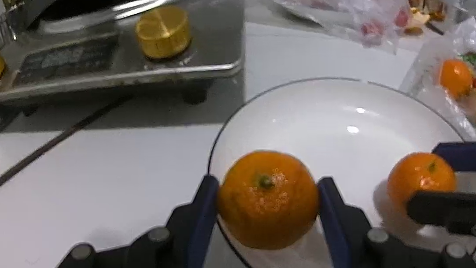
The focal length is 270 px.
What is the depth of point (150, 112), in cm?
23.7
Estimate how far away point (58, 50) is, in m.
0.190
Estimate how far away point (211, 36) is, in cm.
19.0
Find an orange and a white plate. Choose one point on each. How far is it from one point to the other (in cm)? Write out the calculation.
Orange: pixel (268, 198), depth ≈ 9.8 cm
White plate: pixel (349, 131), depth ≈ 20.4 cm
Gap in the image plane ≈ 6.7 cm
Depth gap = 20.4 - 9.8 = 10.6 cm
Straight-line distance = sqrt(gap in the image plane^2 + depth gap^2) = sqrt(6.7^2 + 10.6^2) = 12.5 cm
